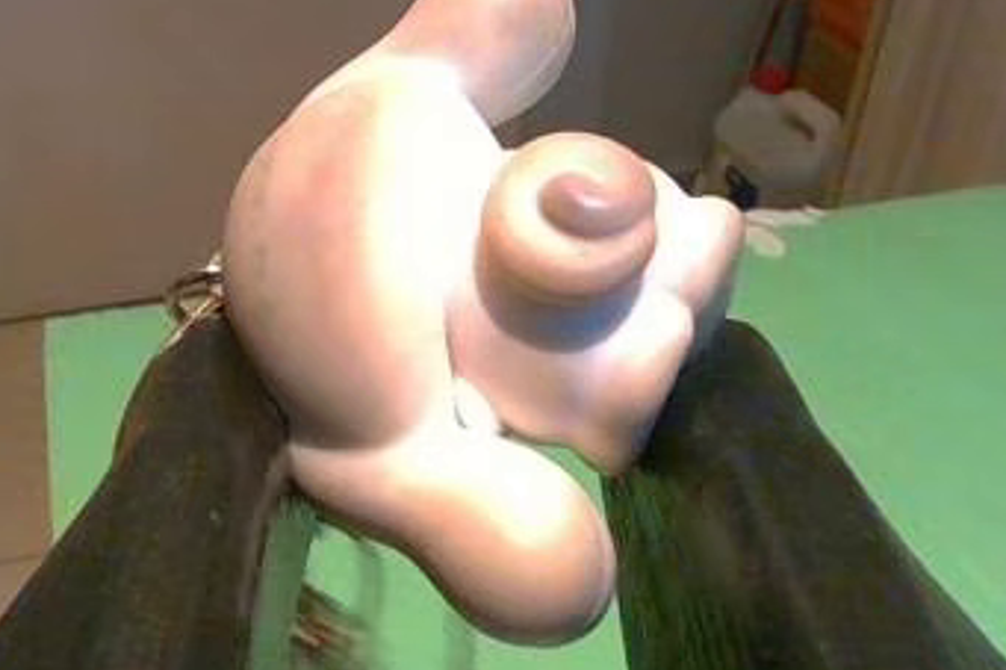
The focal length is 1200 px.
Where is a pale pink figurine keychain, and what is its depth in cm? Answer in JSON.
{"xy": [449, 299], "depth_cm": 7.8}
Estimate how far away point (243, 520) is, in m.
0.068
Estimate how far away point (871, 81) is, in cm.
108.1
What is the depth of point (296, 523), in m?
0.081
